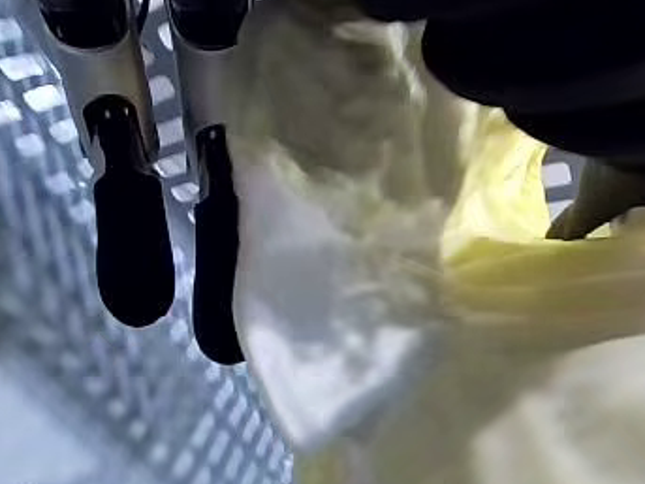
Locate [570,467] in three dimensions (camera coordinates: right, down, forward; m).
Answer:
(0.029, 0.027, 0.066)

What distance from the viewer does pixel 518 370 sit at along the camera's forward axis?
0.262 ft

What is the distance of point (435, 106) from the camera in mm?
77

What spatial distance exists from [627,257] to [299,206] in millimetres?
45

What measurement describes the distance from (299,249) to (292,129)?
0.02 metres

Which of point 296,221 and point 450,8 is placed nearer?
point 450,8

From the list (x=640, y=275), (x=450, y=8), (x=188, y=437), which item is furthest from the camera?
(x=188, y=437)

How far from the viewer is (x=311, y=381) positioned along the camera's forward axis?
82mm

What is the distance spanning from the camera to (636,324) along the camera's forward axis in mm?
75

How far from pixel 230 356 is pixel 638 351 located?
0.07 m

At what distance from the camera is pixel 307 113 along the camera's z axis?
3.00 inches

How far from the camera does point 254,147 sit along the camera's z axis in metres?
0.08

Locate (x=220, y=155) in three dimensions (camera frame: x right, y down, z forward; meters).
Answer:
(-0.016, -0.014, 0.089)

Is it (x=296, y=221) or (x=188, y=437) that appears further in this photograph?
(x=188, y=437)

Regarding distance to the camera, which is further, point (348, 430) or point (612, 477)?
point (348, 430)

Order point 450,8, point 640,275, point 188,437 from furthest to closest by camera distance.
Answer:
point 188,437 → point 640,275 → point 450,8

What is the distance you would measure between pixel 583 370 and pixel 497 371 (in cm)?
1.1

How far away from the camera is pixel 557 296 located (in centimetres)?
8.6

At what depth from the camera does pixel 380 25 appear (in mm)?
75

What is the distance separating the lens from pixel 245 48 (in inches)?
3.19

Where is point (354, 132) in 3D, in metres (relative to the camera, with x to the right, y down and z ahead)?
(0.004, -0.015, 0.076)

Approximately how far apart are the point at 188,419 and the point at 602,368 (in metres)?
0.27
